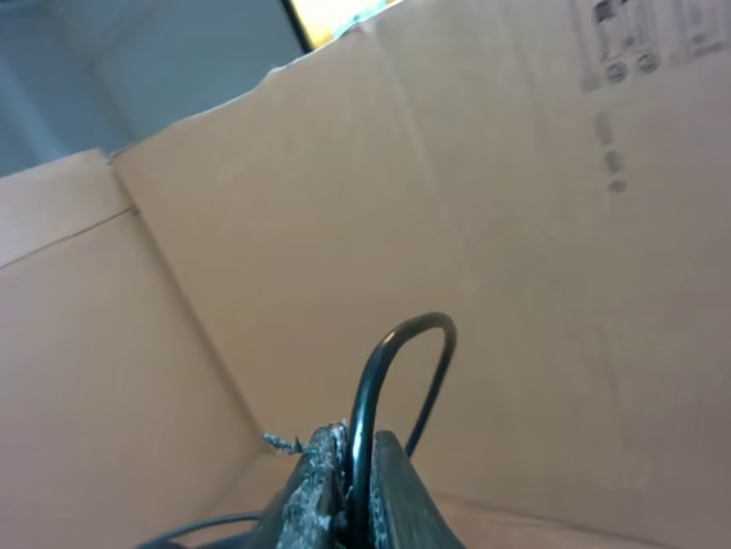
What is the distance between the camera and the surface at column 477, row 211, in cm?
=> It's 56.5 cm away.
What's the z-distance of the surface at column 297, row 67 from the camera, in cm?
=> The depth is 61.0 cm.
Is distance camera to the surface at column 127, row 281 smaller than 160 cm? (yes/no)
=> Yes
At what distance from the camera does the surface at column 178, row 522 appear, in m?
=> About 1.078 m from the camera.
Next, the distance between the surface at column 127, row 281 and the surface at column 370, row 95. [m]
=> 0.745 m or so.
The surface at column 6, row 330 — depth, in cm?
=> The surface at column 6, row 330 sits about 88.9 cm away.
